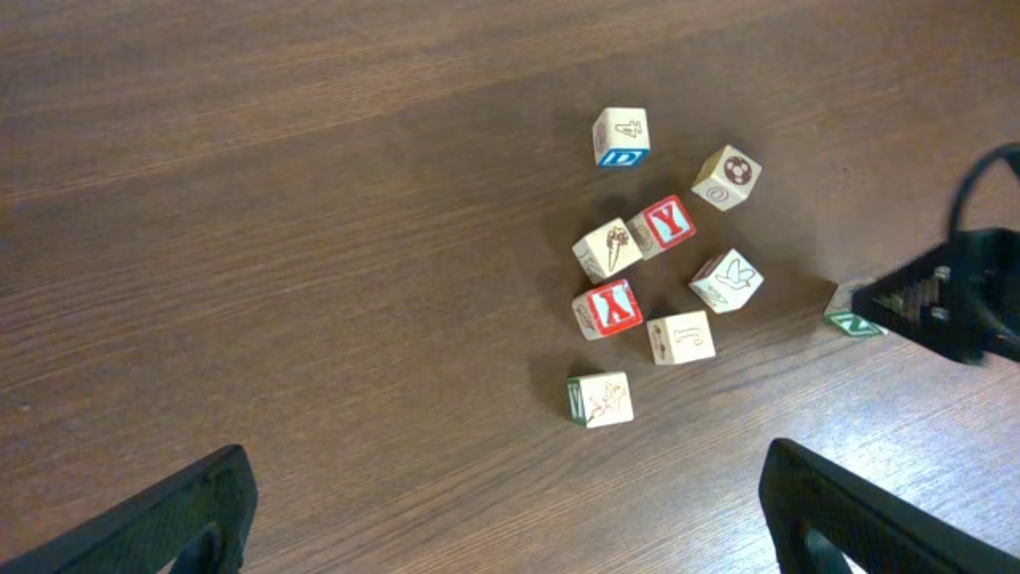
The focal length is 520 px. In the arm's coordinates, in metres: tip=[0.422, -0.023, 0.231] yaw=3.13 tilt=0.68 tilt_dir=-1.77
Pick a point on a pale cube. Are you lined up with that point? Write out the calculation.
Pale cube: at (730, 172)
Where the gripper would land, going straight down: (453, 420)
Error right in the picture ≈ 0.187 m
Error up in the picture ≈ 0.171 m
Picture right, in the arm's axes = (cos(yaw), sin(yaw)) = (cos(3.13), sin(3.13)) = (-1.000, 0.012)
Picture up, in the arm's axes = (-sin(yaw), cos(yaw)) = (-0.012, -1.000)
Move = error right · picture right + error up · picture up = 0.187 · (-1.000, 0.012) + 0.171 · (-0.012, -1.000) = (-0.189, -0.169) m
Target = tip + move = (0.422, -0.023) + (-0.189, -0.169) = (0.233, -0.192) m
Distance to move = √((-0.189)² + (-0.169)²) = 0.254 m
Lined up (within 0.02 m)? 0.254 ≥ 0.02, so no
